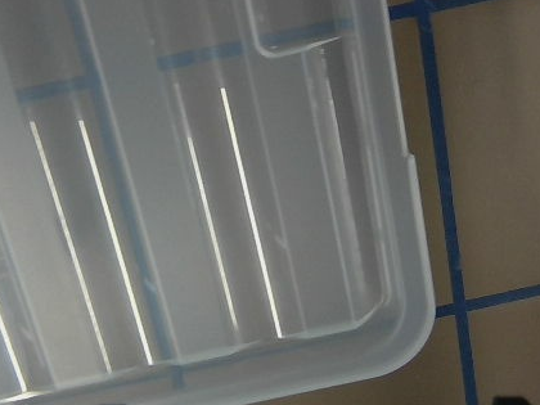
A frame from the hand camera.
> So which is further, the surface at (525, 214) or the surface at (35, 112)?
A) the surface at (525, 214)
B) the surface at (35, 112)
A
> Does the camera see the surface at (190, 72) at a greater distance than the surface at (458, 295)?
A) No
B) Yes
A
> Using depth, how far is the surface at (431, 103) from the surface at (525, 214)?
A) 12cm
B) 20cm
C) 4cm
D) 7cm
A
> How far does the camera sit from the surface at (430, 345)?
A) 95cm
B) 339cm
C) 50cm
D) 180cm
C
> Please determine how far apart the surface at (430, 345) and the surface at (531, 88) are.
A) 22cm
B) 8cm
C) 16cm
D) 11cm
A
